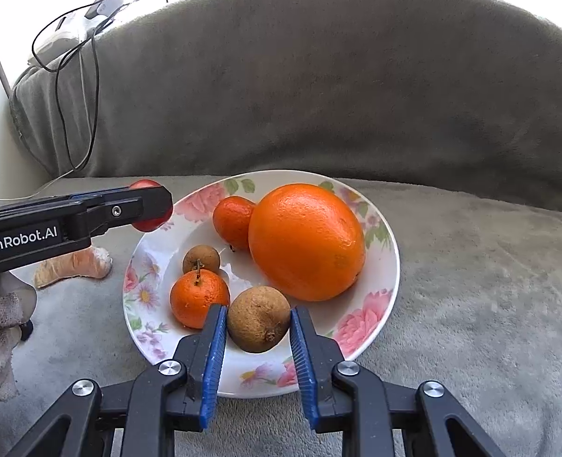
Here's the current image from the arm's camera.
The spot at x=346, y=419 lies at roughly 6.2 cm from the camera.
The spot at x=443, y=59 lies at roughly 18.4 cm from the camera.
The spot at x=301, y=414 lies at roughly 13.1 cm from the camera.
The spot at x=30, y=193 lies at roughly 38.1 cm from the camera.
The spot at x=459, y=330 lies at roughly 15.0 cm from the camera.
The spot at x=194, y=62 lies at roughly 23.9 cm from the camera.
